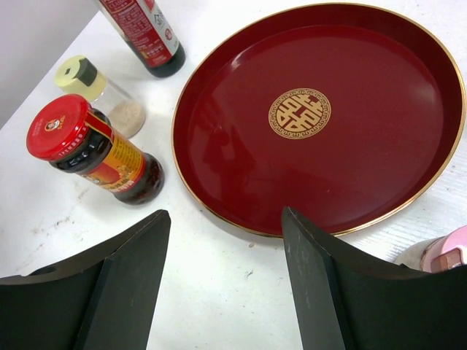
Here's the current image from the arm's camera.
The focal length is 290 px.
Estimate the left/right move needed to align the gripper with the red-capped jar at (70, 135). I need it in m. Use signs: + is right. -0.129
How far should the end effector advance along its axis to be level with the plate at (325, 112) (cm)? 17.9
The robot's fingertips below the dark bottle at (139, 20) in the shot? yes
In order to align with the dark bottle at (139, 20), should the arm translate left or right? left
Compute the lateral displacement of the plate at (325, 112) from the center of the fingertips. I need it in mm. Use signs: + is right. 107
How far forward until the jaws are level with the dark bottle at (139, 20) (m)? 0.292
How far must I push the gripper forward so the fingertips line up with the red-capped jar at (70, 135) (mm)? 96
